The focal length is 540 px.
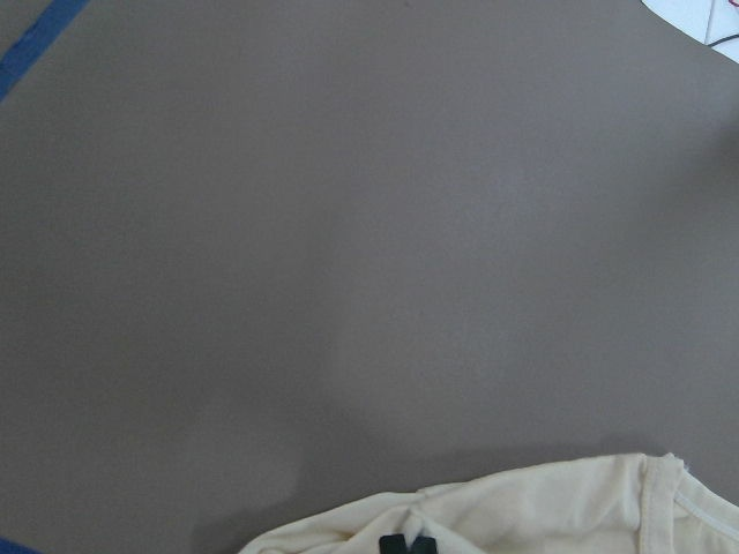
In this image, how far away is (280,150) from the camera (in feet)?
0.764

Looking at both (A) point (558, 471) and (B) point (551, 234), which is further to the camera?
(B) point (551, 234)

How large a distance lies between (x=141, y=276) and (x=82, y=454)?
0.064 m

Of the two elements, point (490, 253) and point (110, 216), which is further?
point (490, 253)

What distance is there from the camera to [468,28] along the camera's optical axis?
0.290 m

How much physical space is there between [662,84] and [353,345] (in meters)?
0.267

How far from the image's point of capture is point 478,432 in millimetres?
232

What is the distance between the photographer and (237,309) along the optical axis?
0.688 ft

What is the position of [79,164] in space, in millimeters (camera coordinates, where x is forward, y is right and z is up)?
(203, -110, 44)

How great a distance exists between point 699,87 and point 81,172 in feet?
1.195

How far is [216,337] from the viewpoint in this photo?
0.204m

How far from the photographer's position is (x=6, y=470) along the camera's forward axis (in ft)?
0.561

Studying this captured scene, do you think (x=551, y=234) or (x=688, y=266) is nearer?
(x=551, y=234)

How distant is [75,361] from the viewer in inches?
7.32

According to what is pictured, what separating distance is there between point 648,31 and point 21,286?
1.231ft

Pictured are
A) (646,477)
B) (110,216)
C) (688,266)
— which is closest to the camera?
(110,216)

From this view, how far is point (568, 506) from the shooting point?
23.8cm

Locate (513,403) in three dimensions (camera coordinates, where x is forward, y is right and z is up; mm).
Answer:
(242, 64, -56)

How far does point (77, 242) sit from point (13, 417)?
0.206 feet

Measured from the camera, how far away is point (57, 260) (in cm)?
19.2

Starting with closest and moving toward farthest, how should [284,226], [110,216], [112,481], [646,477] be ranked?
[112,481] < [110,216] < [284,226] < [646,477]

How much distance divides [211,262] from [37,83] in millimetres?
95

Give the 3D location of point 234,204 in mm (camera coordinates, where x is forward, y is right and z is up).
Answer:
(220, -55, 31)
